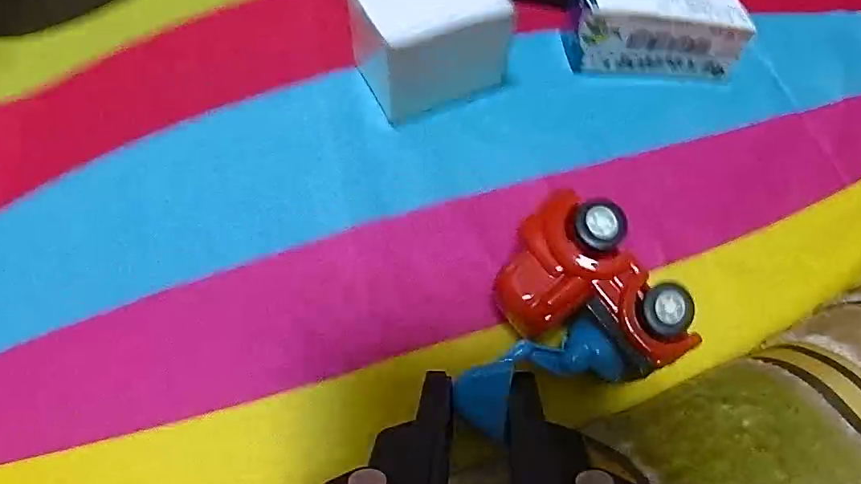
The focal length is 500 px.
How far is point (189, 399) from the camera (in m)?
0.12
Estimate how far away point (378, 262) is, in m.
0.14
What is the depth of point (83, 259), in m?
0.13
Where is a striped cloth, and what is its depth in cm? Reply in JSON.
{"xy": [151, 267], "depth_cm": 13.6}
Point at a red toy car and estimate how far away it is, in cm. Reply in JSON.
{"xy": [570, 263], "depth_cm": 11.6}
